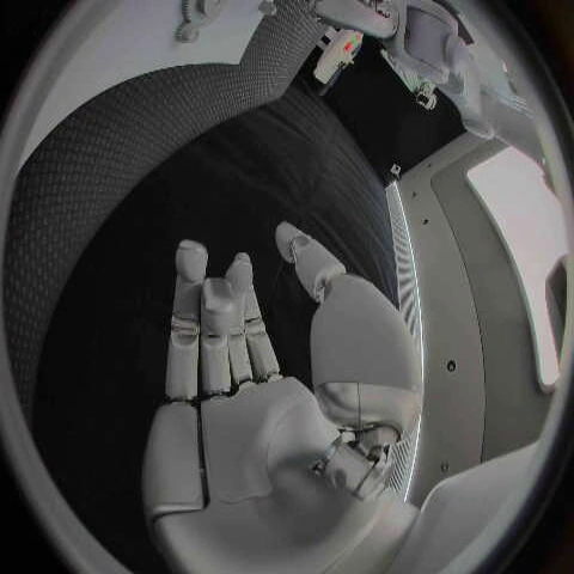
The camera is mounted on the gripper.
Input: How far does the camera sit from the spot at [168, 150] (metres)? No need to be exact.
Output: About 0.19 m.
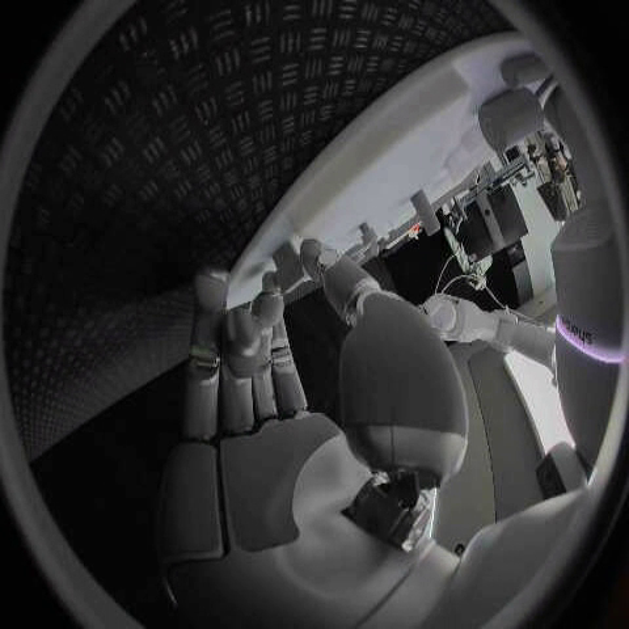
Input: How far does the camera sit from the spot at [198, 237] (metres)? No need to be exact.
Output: About 0.07 m.
